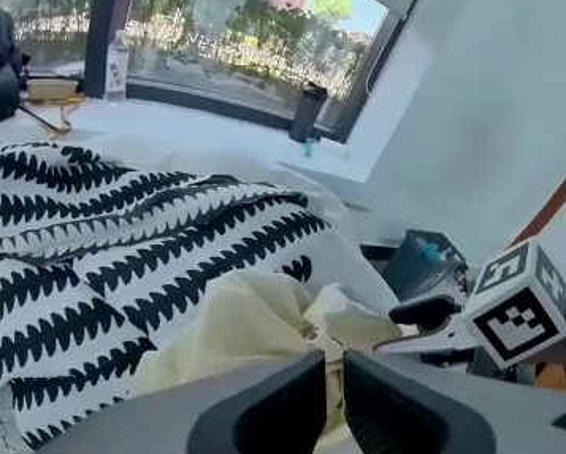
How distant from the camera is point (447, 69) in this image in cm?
51.3

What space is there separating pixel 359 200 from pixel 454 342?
68.8cm

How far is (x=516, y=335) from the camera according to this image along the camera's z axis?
11.7cm

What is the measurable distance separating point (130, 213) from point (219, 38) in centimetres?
74.0

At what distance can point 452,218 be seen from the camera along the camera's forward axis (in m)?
0.965

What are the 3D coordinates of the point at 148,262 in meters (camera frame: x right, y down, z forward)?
(-0.167, 0.042, 0.285)

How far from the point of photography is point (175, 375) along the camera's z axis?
0.675 feet

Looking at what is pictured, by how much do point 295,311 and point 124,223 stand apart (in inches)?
10.13

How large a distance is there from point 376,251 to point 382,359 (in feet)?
3.364

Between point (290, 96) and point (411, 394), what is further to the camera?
point (290, 96)

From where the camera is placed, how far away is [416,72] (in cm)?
56.3

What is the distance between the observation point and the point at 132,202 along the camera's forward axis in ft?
1.168

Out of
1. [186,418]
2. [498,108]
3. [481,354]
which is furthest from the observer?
[498,108]

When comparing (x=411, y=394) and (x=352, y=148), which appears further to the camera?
(x=352, y=148)

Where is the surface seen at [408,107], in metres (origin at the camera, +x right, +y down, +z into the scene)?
(0.352, -0.359, 0.594)

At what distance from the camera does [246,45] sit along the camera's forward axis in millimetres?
745

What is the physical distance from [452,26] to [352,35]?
38.6 centimetres

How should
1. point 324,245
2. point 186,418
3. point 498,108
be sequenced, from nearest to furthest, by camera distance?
point 186,418, point 324,245, point 498,108

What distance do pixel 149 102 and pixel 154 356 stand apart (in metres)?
0.822

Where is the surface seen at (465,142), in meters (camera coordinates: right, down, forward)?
(0.649, -0.323, 0.685)

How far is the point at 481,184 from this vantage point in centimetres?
83.6

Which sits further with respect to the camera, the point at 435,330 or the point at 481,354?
the point at 435,330

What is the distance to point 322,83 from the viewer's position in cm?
85.2
